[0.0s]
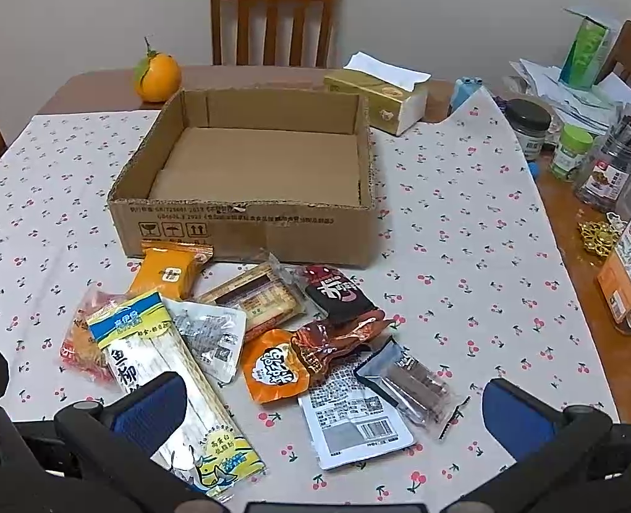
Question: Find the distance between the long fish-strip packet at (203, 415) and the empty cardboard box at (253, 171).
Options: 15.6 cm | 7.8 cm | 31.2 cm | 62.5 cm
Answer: 31.2 cm

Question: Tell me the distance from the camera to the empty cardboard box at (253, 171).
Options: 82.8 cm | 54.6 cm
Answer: 54.6 cm

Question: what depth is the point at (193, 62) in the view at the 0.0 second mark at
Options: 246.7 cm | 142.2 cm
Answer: 142.2 cm

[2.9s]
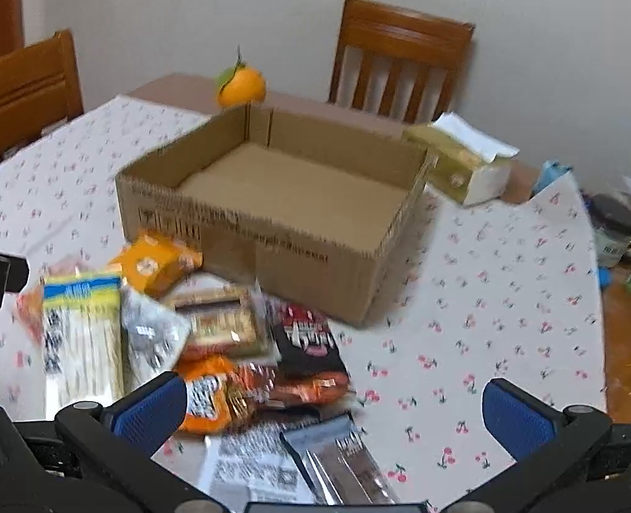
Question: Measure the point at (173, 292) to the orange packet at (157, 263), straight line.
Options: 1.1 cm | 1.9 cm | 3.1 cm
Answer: 3.1 cm

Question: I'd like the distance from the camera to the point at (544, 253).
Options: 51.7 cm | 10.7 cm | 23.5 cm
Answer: 51.7 cm

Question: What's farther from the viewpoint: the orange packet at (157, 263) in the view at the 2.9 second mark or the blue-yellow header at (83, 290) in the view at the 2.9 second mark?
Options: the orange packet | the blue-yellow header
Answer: the orange packet

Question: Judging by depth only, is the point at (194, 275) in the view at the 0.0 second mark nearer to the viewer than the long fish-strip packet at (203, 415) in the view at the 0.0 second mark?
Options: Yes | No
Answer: No

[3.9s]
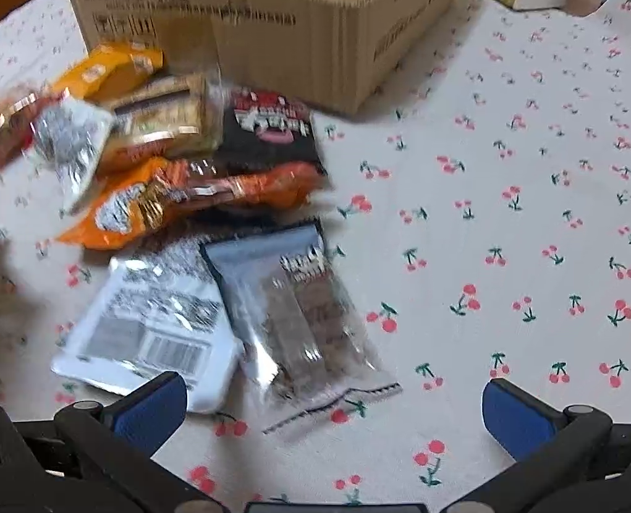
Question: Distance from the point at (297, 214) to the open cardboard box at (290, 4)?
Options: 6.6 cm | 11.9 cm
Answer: 11.9 cm

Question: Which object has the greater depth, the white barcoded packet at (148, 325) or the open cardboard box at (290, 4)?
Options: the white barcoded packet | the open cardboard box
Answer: the open cardboard box

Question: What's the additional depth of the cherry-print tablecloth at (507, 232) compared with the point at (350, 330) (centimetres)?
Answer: 3.1 cm

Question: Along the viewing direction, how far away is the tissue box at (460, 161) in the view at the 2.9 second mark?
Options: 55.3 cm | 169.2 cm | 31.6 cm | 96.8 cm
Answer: 55.3 cm

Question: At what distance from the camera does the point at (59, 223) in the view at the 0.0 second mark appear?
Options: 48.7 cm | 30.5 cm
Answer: 48.7 cm

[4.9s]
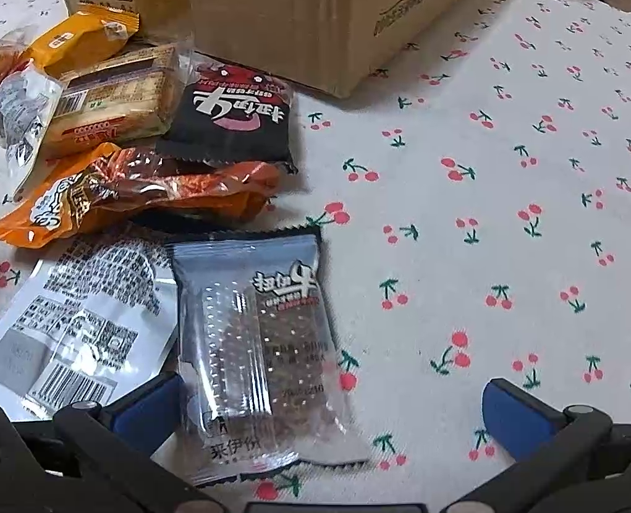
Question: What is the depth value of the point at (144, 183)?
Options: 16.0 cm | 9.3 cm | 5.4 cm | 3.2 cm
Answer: 16.0 cm

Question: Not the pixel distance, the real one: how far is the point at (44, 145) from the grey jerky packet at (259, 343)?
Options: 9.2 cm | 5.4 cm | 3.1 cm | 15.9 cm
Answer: 15.9 cm

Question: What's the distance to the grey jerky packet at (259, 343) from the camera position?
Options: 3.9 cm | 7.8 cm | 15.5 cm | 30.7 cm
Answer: 15.5 cm

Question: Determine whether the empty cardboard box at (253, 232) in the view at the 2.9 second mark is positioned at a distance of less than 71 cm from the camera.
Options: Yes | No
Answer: Yes

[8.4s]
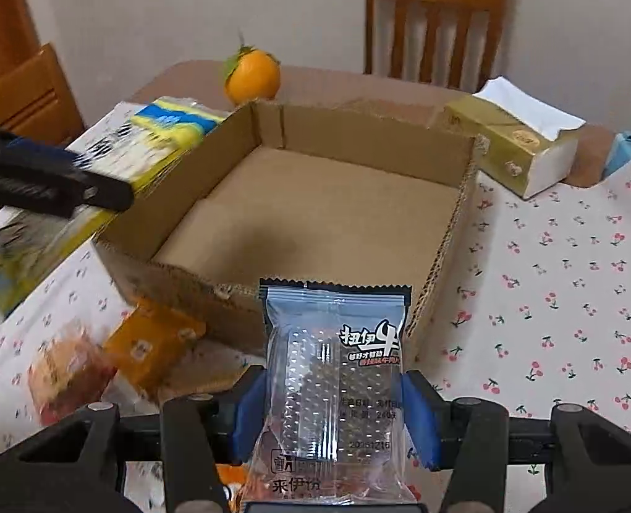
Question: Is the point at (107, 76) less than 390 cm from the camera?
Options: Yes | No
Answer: Yes

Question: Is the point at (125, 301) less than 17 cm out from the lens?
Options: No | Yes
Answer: No

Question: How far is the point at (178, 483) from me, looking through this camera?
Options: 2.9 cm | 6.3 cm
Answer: 6.3 cm

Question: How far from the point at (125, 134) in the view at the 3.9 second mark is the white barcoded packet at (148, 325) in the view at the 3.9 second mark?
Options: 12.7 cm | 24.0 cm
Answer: 12.7 cm

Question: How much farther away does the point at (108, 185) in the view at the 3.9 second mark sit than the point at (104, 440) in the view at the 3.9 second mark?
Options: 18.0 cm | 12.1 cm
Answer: 18.0 cm

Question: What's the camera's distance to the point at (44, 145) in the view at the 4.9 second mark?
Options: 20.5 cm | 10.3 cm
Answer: 20.5 cm

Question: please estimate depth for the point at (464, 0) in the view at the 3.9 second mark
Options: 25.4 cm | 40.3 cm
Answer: 40.3 cm

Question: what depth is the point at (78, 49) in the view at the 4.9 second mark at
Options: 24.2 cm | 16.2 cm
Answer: 24.2 cm

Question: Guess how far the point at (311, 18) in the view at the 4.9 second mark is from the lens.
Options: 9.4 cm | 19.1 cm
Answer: 19.1 cm

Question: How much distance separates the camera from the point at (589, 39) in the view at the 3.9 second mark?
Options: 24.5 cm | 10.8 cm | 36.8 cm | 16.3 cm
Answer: 36.8 cm

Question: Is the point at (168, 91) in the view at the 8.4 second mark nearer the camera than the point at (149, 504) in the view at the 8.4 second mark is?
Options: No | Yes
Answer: No

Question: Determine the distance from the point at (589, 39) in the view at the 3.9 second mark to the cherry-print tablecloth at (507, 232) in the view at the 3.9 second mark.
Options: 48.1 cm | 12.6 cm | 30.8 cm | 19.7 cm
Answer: 30.8 cm

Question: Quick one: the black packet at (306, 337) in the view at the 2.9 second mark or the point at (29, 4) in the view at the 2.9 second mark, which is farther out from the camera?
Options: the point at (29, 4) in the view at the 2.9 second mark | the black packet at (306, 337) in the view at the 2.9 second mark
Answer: the point at (29, 4) in the view at the 2.9 second mark

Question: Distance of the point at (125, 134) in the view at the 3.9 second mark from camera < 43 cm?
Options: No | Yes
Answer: Yes

